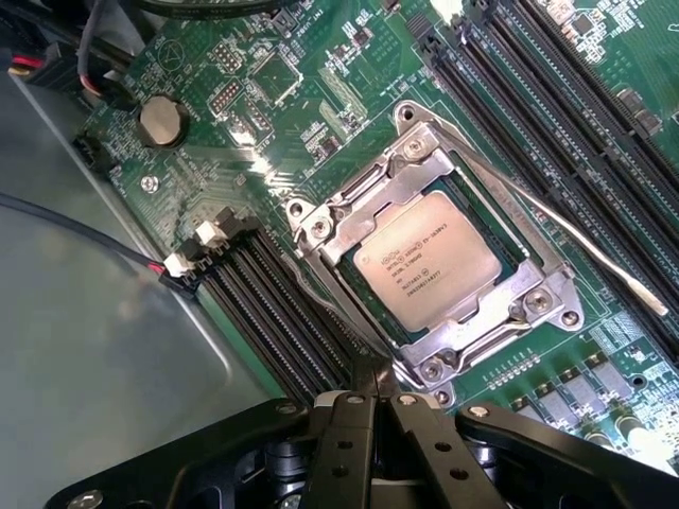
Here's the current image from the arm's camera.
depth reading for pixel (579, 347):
15 centimetres
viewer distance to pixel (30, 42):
20 centimetres
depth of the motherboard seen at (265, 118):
17 centimetres
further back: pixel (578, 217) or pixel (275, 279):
Pixel (275, 279)
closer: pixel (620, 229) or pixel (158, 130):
Pixel (620, 229)
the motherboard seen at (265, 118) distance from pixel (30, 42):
14 centimetres
